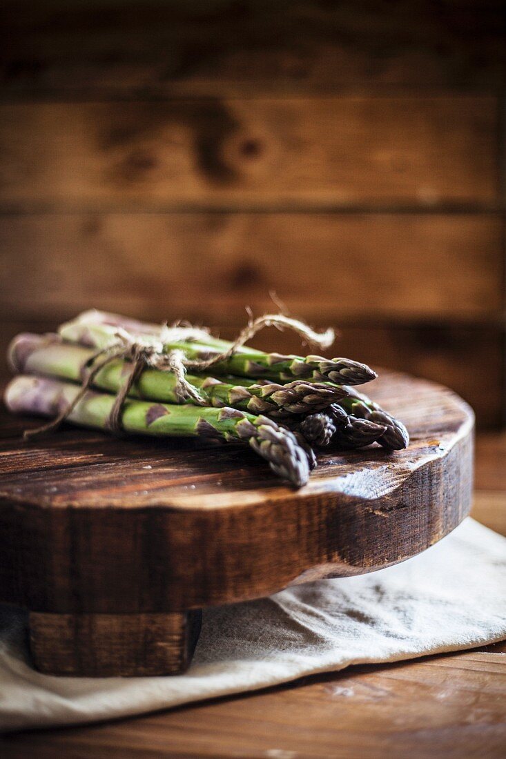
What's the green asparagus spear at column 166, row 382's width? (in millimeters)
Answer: 13 millimeters.
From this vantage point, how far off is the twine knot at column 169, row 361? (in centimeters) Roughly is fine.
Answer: 52 centimeters.
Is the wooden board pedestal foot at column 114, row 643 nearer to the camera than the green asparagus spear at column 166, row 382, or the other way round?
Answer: The wooden board pedestal foot.
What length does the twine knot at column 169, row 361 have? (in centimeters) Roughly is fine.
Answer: 16 centimeters.
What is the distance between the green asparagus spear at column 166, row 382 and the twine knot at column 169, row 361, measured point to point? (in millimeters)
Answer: 11 millimeters.
